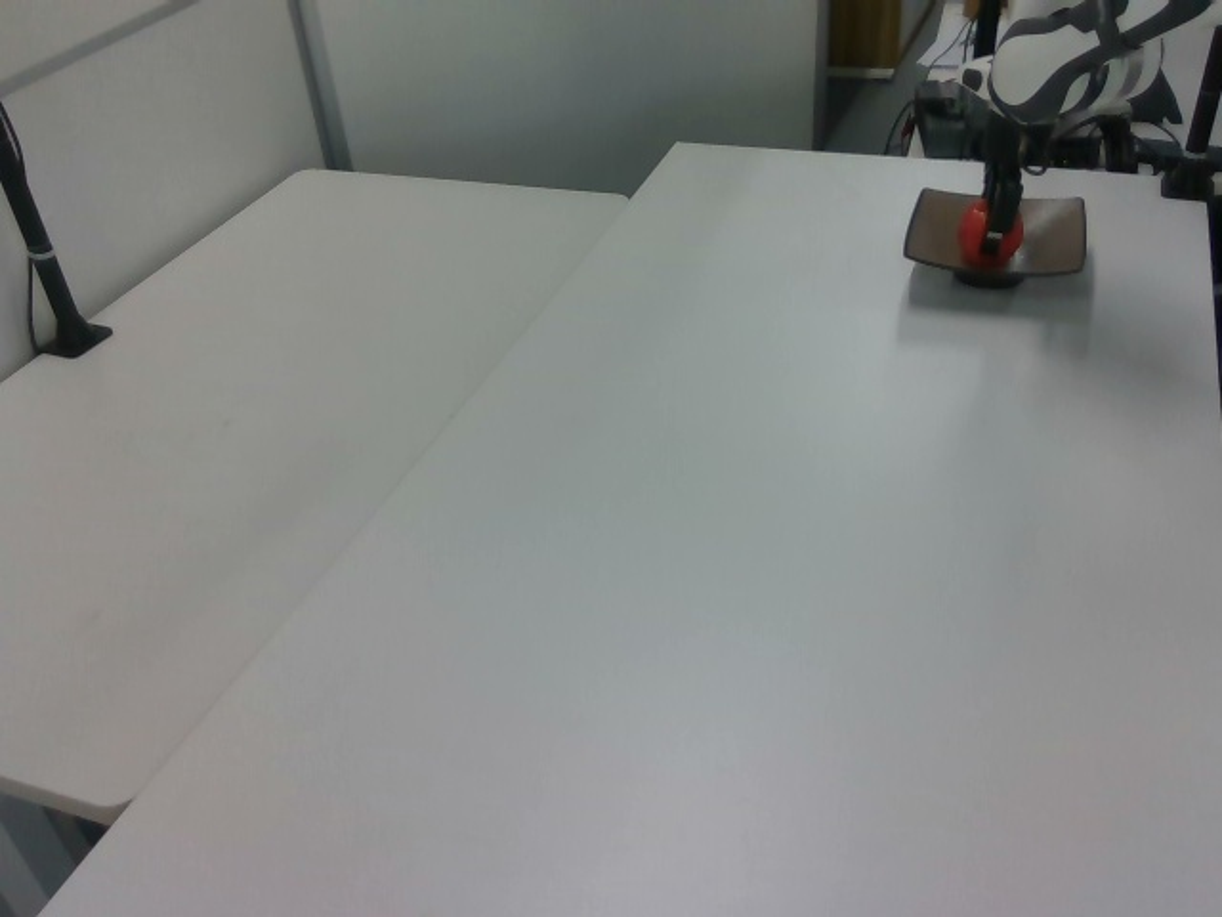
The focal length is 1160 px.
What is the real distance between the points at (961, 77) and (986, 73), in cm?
4.1
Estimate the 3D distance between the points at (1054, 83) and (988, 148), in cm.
22.0
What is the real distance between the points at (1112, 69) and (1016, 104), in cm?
9.7
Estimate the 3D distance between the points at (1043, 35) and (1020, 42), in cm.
2.6
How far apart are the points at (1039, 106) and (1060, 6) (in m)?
0.137
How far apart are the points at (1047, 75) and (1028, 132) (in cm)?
19.0
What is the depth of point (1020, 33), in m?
1.172
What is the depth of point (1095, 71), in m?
1.170
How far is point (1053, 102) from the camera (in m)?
1.174
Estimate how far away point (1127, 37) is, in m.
1.076
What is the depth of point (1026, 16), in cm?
125.7
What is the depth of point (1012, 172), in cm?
137.1
